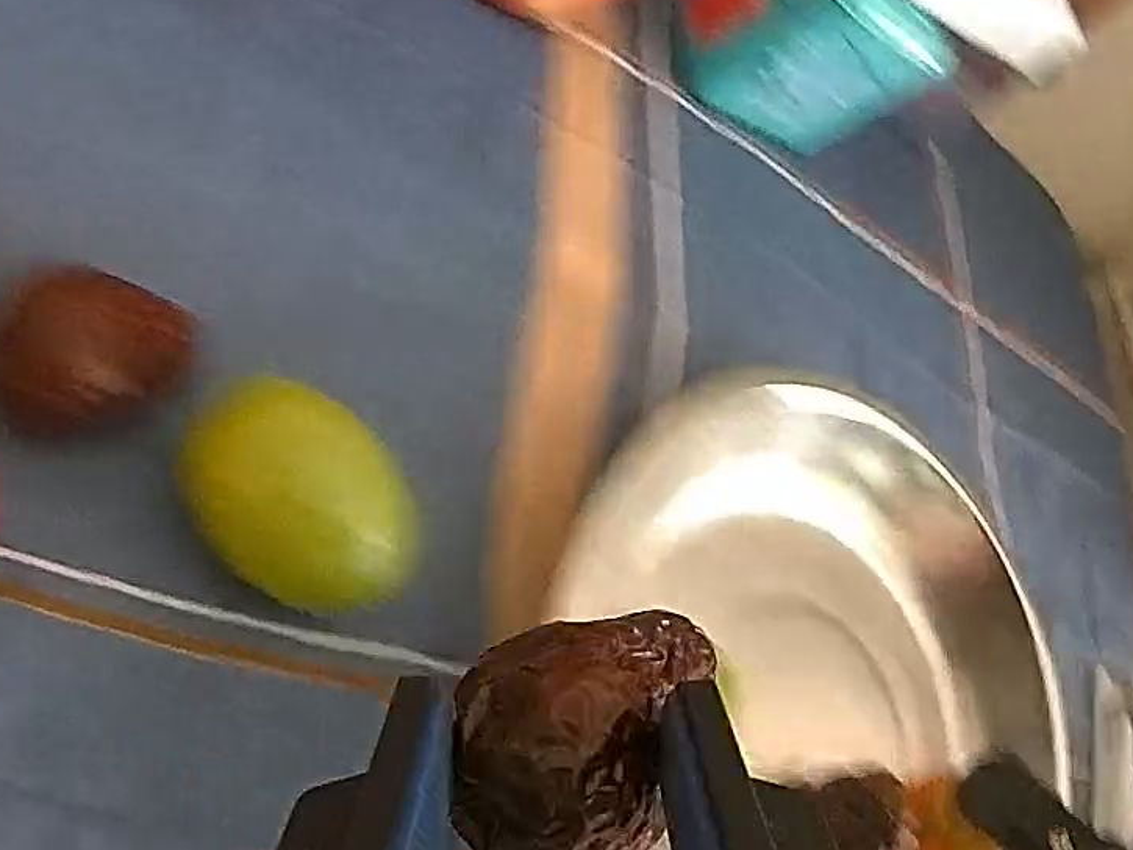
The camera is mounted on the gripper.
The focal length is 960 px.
**Which way would a fan aimed from the green fruit near (289, 483) at the dark wrinkled fruit near (80, 349) push the air, left or right as seen by the camera?**
left

**If the robot was trying to centre the green fruit near (289, 483), did its aim overshoot to the right?**
yes

**Turning the camera which way, right or left, would succeed in moving the dark wrinkled fruit near (80, 349) toward the centre of the frame?**
left

